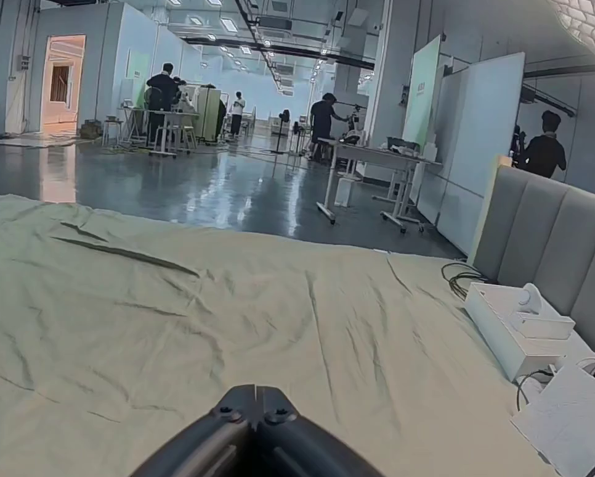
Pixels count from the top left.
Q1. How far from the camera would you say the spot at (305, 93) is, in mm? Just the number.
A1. 6720

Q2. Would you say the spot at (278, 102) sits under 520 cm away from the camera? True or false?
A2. False

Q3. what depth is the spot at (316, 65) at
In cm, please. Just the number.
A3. 659

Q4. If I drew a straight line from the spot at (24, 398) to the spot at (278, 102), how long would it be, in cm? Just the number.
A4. 702

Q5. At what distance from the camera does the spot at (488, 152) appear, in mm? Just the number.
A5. 2729

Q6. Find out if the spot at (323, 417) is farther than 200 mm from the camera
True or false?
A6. True

